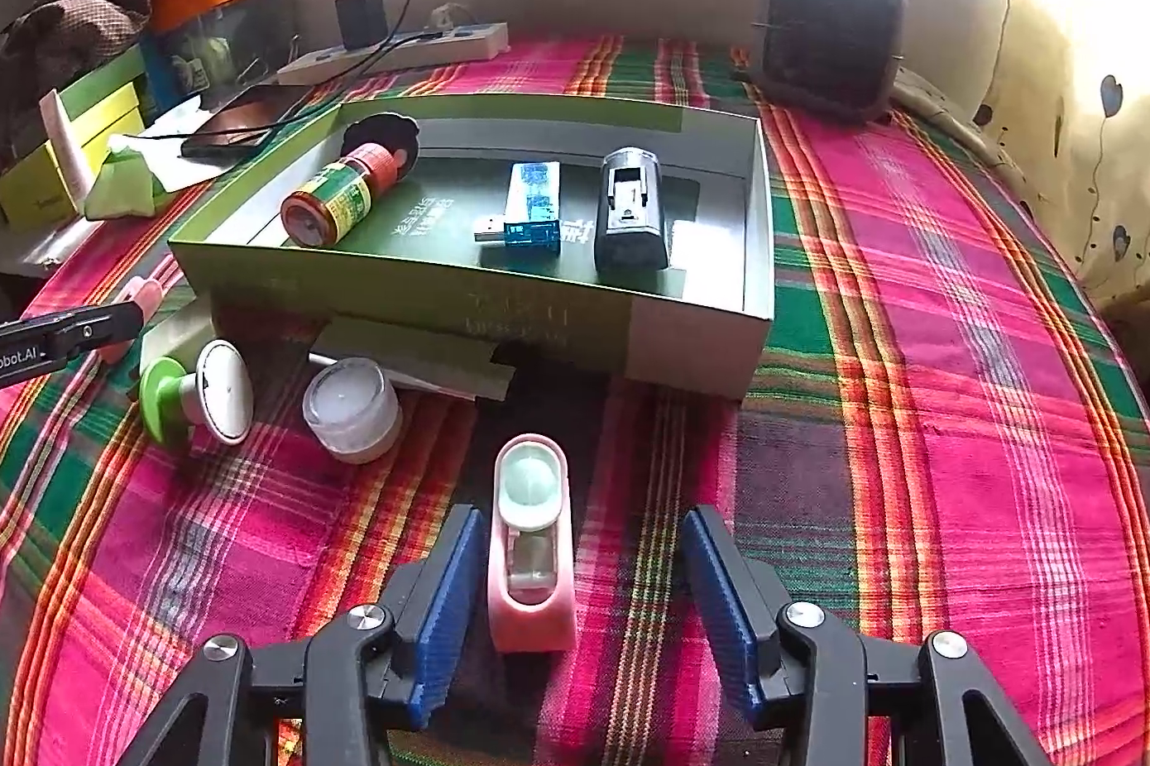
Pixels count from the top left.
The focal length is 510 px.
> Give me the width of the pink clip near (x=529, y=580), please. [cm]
Around 1.8cm across.
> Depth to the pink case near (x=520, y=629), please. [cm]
Depth: 9.7cm.
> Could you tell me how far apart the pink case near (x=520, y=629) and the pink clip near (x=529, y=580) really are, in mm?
About 11mm apart.
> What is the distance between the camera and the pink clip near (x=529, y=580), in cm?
10.0cm or so.
